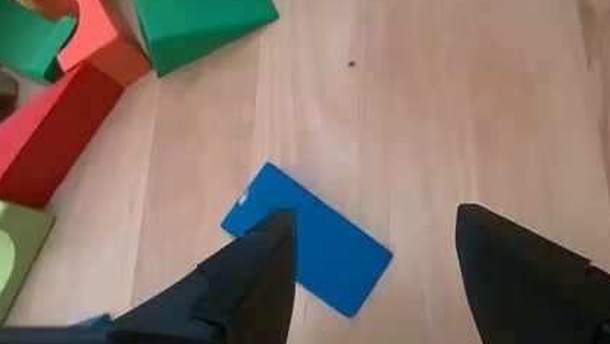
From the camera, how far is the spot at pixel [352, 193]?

19 centimeters

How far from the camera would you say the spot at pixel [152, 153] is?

22 centimeters

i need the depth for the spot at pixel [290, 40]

22 centimeters

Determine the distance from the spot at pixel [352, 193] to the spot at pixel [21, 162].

14 centimeters

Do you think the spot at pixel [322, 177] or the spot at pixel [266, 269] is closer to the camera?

the spot at pixel [266, 269]

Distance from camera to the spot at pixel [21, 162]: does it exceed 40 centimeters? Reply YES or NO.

NO

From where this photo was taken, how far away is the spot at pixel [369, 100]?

20 centimeters

